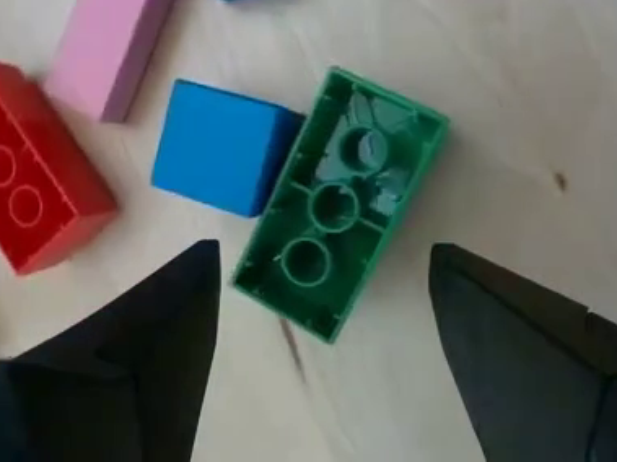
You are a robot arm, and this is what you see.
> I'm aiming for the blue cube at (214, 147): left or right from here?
Left.
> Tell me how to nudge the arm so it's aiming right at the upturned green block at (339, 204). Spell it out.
Right by one centimetre; up by zero centimetres.
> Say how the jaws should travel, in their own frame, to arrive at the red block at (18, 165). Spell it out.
Left by nine centimetres; up by zero centimetres; forward by six centimetres.
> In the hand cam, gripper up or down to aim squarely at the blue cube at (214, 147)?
Up.
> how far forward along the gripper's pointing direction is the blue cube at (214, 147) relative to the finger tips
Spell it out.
Three centimetres.
